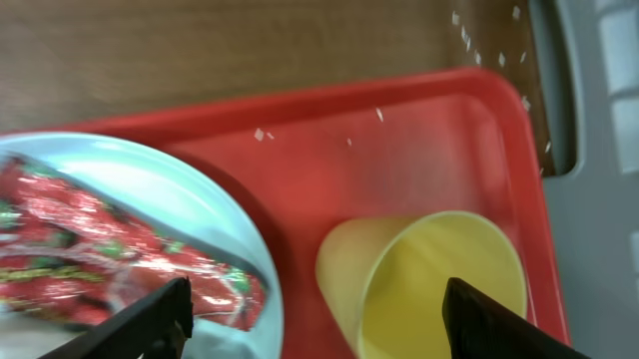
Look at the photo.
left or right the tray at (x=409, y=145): Right
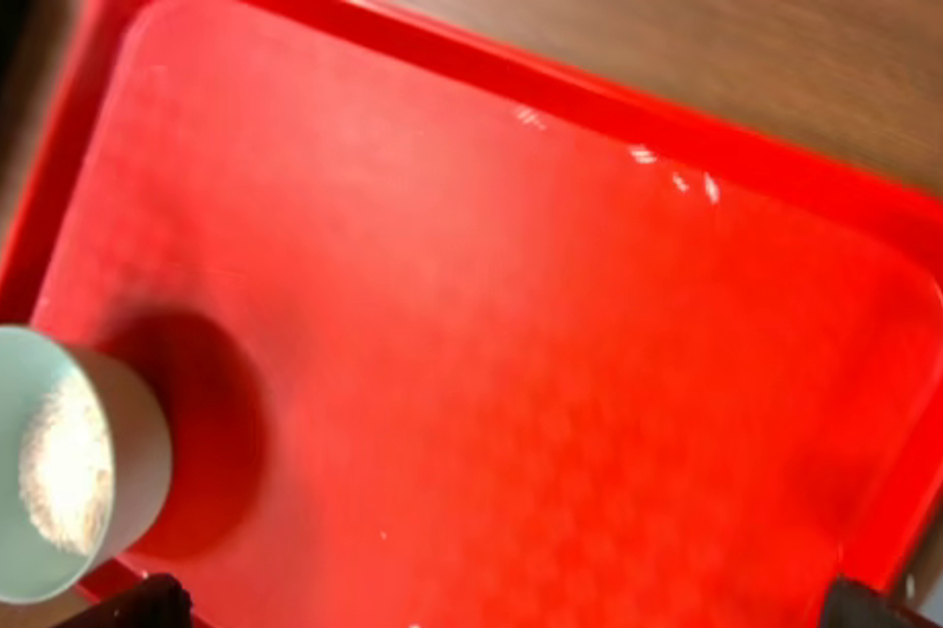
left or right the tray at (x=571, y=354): Right
